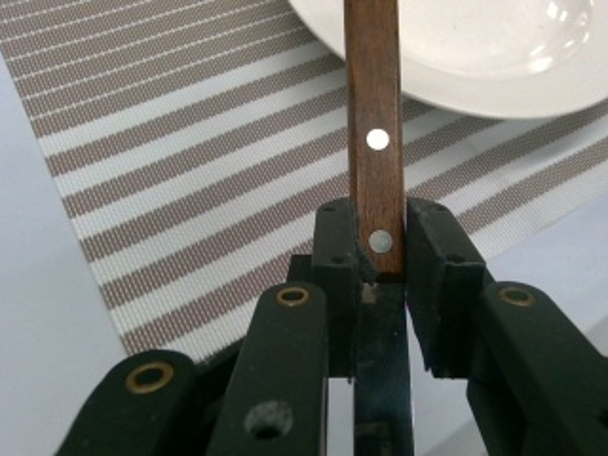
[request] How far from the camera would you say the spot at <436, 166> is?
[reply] 20.3 cm or so.
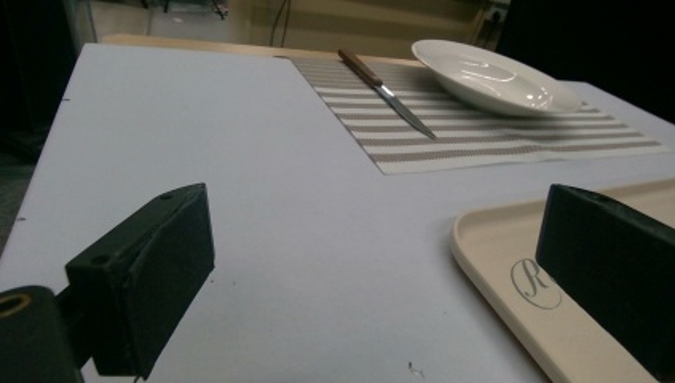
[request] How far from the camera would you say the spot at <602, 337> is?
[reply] 17.7 cm or so.
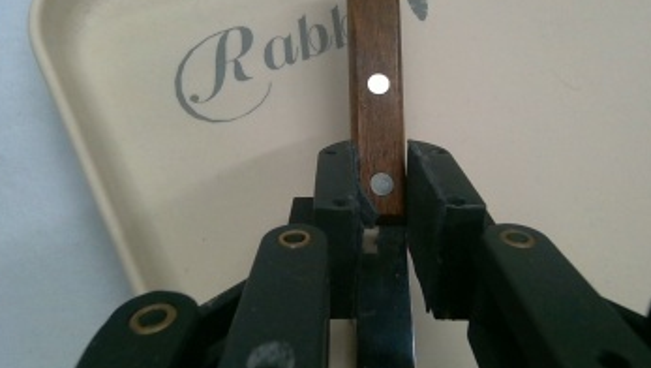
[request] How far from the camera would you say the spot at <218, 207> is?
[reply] 11.4 cm or so.
